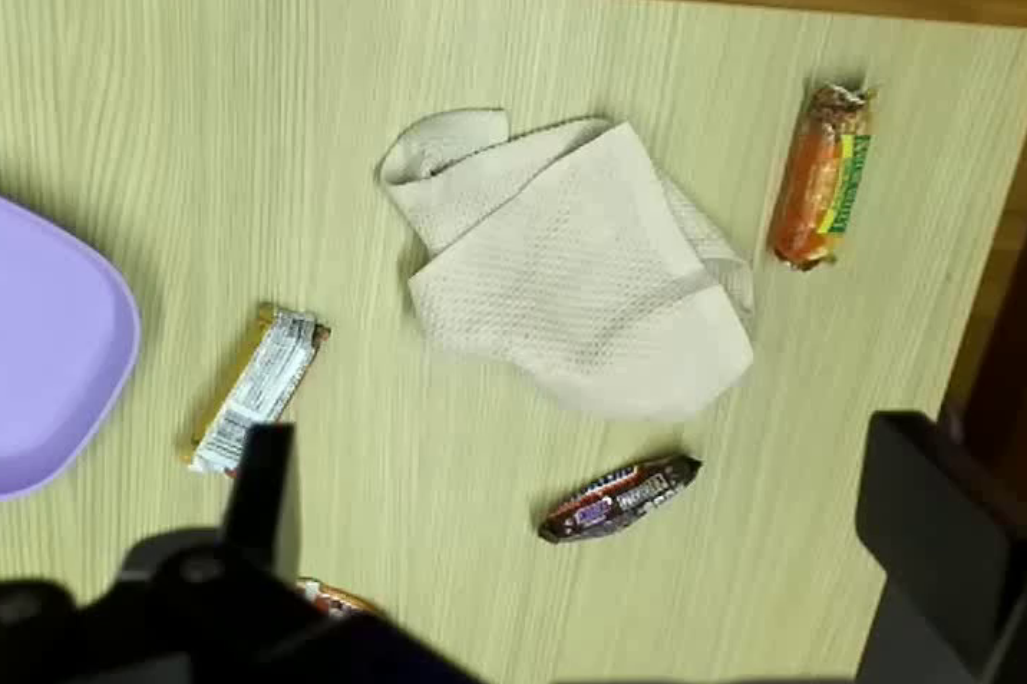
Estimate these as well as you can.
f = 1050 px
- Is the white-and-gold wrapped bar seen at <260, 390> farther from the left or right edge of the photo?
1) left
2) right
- 2
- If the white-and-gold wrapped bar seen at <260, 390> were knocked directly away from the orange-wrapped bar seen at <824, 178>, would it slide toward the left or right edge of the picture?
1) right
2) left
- 2
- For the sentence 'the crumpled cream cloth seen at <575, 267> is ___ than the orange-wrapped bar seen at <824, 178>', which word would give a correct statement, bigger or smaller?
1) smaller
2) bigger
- 2
